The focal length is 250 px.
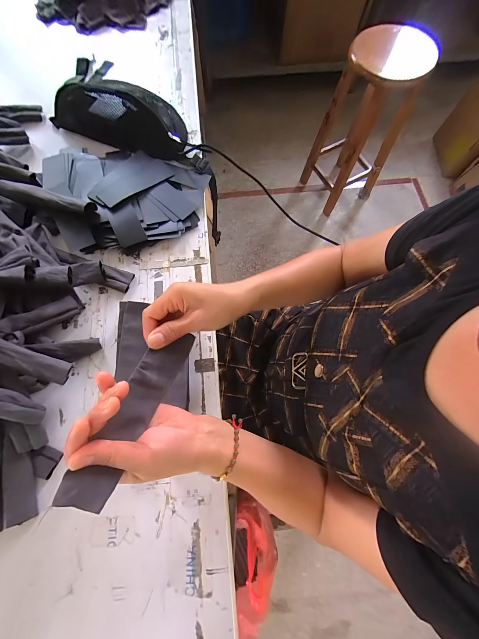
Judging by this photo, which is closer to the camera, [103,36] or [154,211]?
[154,211]

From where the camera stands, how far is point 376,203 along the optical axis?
1.472 metres

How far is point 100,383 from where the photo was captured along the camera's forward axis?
0.228 metres

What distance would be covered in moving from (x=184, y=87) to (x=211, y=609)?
3.189ft

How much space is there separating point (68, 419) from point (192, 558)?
265 mm

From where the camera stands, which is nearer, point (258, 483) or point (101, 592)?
point (258, 483)

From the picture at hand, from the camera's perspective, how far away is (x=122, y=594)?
329 millimetres

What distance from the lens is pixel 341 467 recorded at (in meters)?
0.259

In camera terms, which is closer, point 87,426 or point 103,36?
point 87,426

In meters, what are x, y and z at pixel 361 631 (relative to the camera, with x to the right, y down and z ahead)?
(0.437, 1.120, 0.903)

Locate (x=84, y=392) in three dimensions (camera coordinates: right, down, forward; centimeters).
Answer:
(-24.7, 11.7, 40.1)

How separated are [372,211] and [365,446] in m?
1.604

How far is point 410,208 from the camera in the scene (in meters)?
1.486

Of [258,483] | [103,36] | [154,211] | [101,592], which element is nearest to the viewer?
[258,483]

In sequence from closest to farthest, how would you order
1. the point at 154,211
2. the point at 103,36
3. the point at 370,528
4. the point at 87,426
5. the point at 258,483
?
the point at 87,426 < the point at 370,528 < the point at 258,483 < the point at 154,211 < the point at 103,36

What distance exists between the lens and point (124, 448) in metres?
0.225

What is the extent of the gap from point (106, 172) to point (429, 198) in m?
1.712

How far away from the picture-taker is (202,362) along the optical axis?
41.3cm

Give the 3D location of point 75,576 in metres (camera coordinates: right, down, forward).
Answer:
(-0.217, 0.340, 0.333)

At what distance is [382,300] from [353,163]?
1.153 m

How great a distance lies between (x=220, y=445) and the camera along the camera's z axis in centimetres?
27.9

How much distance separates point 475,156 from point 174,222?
5.487ft

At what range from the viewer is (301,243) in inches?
54.35
